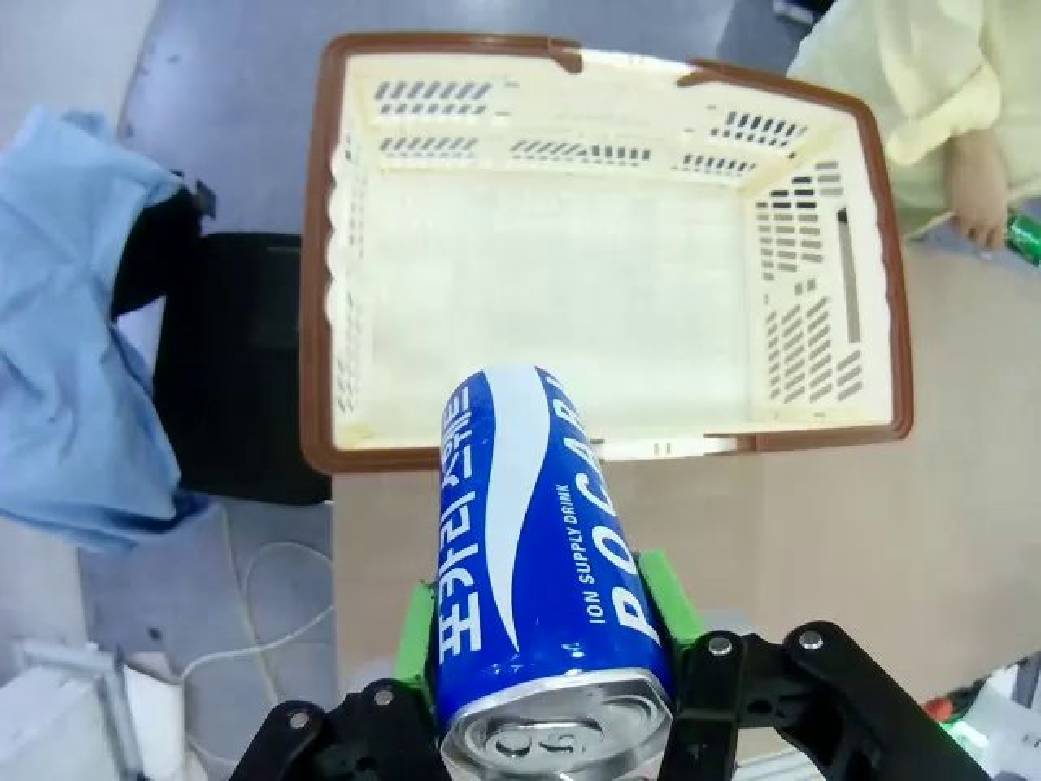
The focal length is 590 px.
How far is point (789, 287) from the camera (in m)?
0.474
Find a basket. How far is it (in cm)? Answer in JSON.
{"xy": [659, 231], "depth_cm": 52.8}
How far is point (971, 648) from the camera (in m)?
0.595
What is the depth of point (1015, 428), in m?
0.612
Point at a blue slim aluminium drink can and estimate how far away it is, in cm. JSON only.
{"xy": [555, 674], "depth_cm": 9.4}
